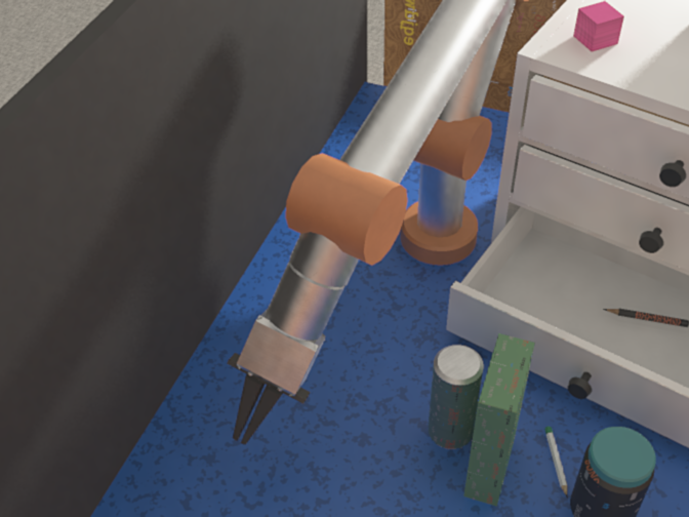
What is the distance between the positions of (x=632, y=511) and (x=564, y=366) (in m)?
0.19

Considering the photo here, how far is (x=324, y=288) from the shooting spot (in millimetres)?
880

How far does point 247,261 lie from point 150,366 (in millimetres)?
254

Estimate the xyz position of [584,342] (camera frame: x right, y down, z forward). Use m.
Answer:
(0.272, 0.094, 1.038)

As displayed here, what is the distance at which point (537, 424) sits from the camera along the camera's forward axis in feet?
3.55

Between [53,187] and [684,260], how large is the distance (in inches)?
28.08

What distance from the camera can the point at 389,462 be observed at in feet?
3.44

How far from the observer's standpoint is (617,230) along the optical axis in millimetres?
1106

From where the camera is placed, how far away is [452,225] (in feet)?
4.06

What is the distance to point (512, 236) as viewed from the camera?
1208mm

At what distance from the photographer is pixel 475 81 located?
1.11 meters

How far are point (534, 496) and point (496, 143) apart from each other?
2.015ft

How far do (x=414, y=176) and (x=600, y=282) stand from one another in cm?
33.1

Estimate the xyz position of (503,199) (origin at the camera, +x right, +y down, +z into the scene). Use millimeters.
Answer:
(208, -77, 1199)

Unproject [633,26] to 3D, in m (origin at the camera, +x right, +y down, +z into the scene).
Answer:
(0.338, -0.272, 1.077)

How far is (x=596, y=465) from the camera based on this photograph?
0.91m

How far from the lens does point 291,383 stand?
3.020ft

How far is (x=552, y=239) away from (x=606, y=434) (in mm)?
388
